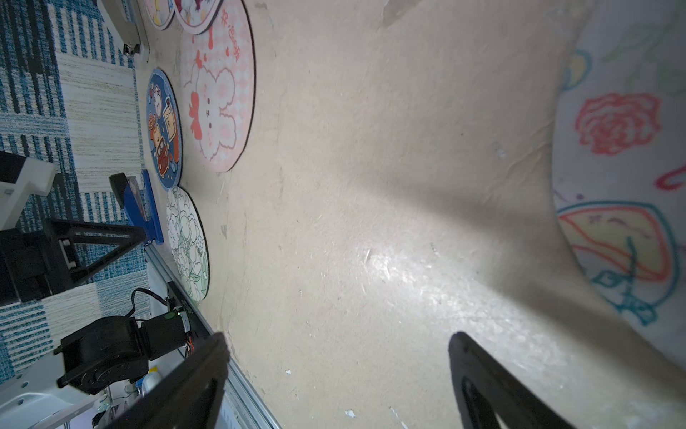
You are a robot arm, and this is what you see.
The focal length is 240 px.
range to the surface at (84, 69): 48.1 cm
the surface at (459, 143) z distance from camera: 11.6 cm
the surface at (561, 186) vs the surface at (193, 386) closest: the surface at (193, 386)
which farther the surface at (404, 100) or the surface at (139, 93): the surface at (139, 93)
